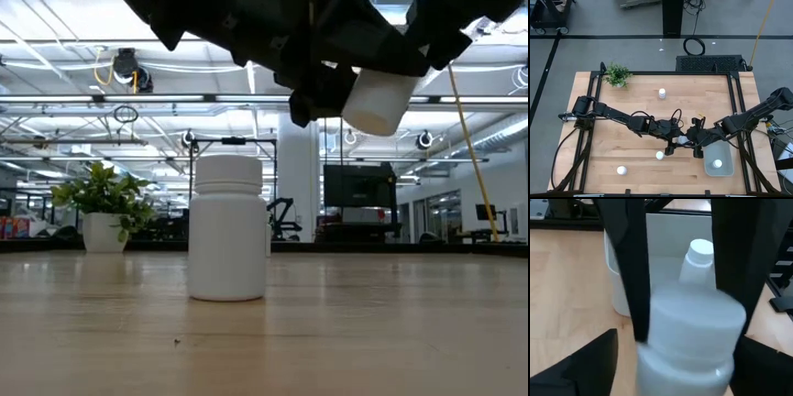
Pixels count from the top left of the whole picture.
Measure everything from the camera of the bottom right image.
After a 20 cm push forward along its pointing axis, is the end effector still shy of the basket near (663, 252)? Yep.
does the gripper's pointing line pass within 5 cm of the basket near (663, 252) Yep.
